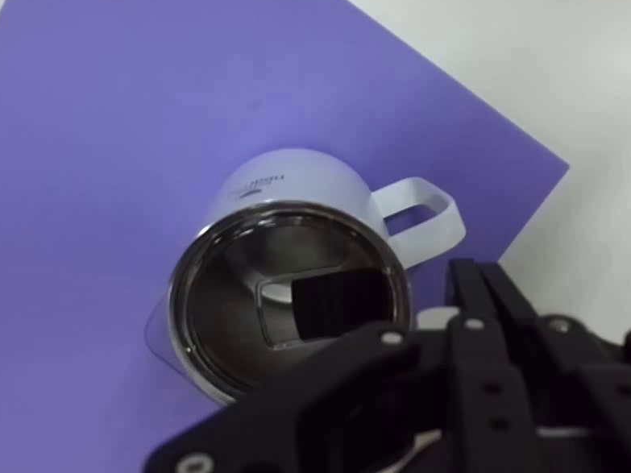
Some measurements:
How far off is the black slider at (342, 304) from whoever took this picture? Tell me briefly.
Approximately 0.214 m.
What's the range from the camera to pixel (265, 287)? Tell me briefly.
Close to 0.212 m.
Find the distance between pixel (80, 270) and the camera. Answer in a sentence.
I'd say 0.313 m.
